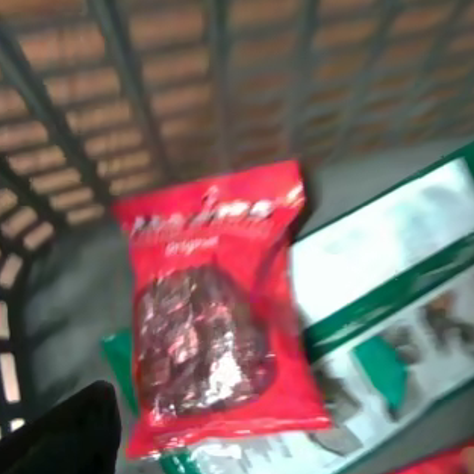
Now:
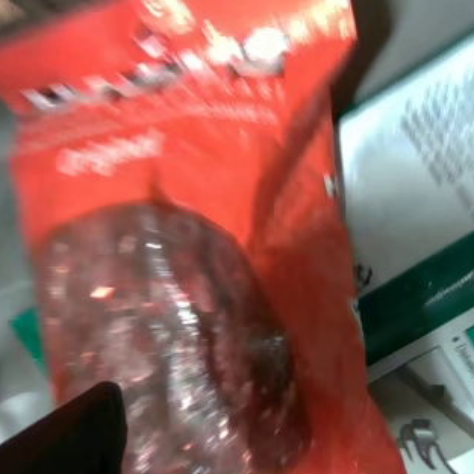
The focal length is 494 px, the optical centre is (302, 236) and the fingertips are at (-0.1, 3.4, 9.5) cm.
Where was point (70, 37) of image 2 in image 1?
[172, 197]
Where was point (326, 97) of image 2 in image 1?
[288, 232]
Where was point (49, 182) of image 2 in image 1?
[152, 260]
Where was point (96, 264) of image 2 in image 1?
[176, 295]
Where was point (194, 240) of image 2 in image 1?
[230, 284]
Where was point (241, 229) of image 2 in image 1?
[248, 285]
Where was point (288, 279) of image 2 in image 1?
[268, 311]
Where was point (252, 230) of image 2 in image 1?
[253, 287]
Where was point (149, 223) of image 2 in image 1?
[209, 275]
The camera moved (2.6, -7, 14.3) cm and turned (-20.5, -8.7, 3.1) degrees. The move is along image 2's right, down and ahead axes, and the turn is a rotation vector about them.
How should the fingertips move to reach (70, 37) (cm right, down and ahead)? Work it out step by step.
Same point in image 1: (172, 197)
Lens distortion: small
With the camera's turn undone = (172, 197) rotated by (20.5, 8.7, -3.1) degrees = (235, 15)
Parallax in x = 235 - 70 = 165 px
Pixels from centre = 235 - 302 = -67 px
Depth = (focal length * move right - pixels from centre * move ahead) / parallax = (494 * 2.6 - (-67) * 14.3) / 165 = (1284.4 - (-958.1)) / 165 = 2242.5 / 165 = 13.6 cm
Right of the camera = (x - centre x) * depth / focal length = (70 - 302) * 13.6 / 494 = -6.4 cm
Down from the camera = (y - centre y) * depth / focal length = (37 - 236) * 13.6 / 494 = -5.5 cm
Offset = (right, down, depth) - fingertips = (-6.4, -5.5, 13.6) - (-0.1, 3.4, 9.5) = (-6.3, -8.9, 4.1) cm
Between the fingers? no
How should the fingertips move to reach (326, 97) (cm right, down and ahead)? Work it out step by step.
Same point in image 1: (288, 232)
Lens distortion: small
With the camera's turn undone = (288, 232) rotated by (20.5, 8.7, -3.1) degrees = (361, 44)
Parallax in y = 44 - 97 = -53 px
Pixels from centre = 44 - 236 = -192 px
Depth = (focal length * move down - pixels from centre * move ahead) / parallax = (494 * (-7) - (-192) * 14.3) / (-53) = (-3458 - (-2745.6)) / (-53) = -712.4 / (-53) = 13.4 cm
Right of the camera = (x - centre x) * depth / focal length = (326 - 302) * 13.4 / 494 = 0.7 cm
Down from the camera = (y - centre y) * depth / focal length = (97 - 236) * 13.4 / 494 = -3.8 cm
Offset = (right, down, depth) - fingertips = (0.7, -3.8, 13.4) - (-0.1, 3.4, 9.5) = (0.8, -7.2, 3.9) cm
Between the fingers? no
